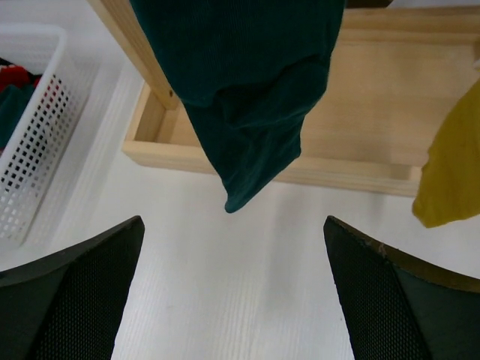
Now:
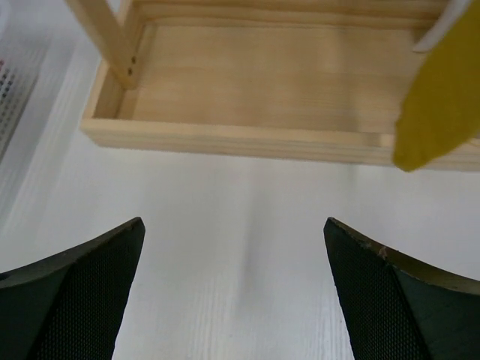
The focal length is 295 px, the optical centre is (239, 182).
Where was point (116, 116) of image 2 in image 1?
[156, 137]
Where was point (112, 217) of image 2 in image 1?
[147, 236]
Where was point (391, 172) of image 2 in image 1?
hidden
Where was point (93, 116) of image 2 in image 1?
[134, 139]
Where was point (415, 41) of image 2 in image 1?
[475, 58]
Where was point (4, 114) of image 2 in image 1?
[58, 133]
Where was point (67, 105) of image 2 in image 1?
[112, 124]
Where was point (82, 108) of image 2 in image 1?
[125, 127]
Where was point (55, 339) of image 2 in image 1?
on the gripper
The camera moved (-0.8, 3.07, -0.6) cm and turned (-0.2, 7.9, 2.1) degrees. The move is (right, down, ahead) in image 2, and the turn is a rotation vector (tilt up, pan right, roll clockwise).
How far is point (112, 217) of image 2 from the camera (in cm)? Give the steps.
Match in image 1: (147, 236)
Lens distortion: small
Without the rotation = (147, 236) rotated by (0.2, -7.9, -2.1) degrees = (102, 242)
Parallax in y = 242 − 217 = 25 px
Pixels from centre = 242 − 182 = 60 px
Depth = (focal length × move down − pixels from centre × move ahead) ÷ parallax = (295 × 3.07 − 60 × (-0.6)) ÷ 25 = (905.65 − (-36)) ÷ 25 = 941.65 ÷ 25 = 37.7 cm
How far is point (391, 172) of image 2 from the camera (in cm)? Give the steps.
Match in image 1: hidden, so can't triangulate
Estimated depth ≈ 36.0 cm
